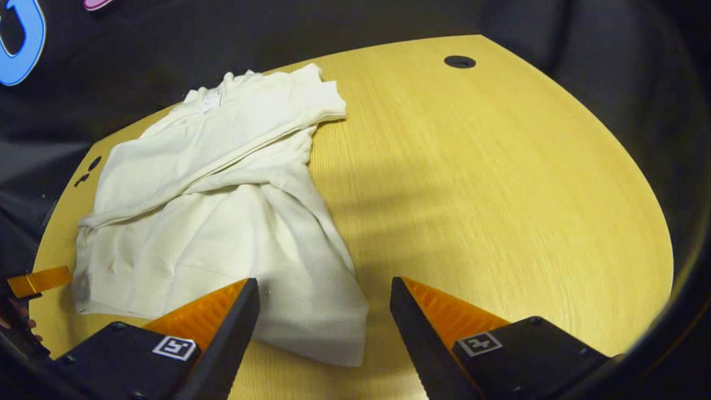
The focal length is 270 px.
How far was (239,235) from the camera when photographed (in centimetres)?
23.5

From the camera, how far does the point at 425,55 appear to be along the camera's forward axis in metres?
0.409

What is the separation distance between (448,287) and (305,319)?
0.115 meters

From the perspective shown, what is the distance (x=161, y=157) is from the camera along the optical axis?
0.334m

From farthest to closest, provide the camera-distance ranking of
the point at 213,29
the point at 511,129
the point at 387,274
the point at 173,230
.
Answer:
the point at 213,29 → the point at 511,129 → the point at 173,230 → the point at 387,274

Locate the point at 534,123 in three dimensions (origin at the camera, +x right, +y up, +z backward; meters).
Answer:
(0.245, 0.102, -0.274)

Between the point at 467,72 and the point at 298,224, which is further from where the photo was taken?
the point at 467,72

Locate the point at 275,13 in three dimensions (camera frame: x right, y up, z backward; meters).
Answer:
(-0.125, 0.366, -0.329)

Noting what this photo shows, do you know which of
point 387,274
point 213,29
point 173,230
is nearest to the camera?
point 387,274

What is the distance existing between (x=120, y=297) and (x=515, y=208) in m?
0.414

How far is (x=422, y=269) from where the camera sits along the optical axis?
0.207 metres

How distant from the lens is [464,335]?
8.8 centimetres

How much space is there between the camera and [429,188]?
0.825ft

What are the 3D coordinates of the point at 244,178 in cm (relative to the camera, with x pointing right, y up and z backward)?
(-12.1, 2.6, -26.7)

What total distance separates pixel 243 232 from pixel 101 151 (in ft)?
2.105

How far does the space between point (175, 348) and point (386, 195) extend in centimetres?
22.5

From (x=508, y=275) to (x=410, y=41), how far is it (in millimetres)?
515

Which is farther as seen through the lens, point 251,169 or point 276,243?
point 251,169

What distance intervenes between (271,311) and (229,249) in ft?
0.272

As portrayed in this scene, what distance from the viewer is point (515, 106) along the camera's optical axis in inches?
11.73

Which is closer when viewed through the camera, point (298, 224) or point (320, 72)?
point (298, 224)

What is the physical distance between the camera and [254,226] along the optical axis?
0.238 meters

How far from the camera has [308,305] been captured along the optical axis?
192mm
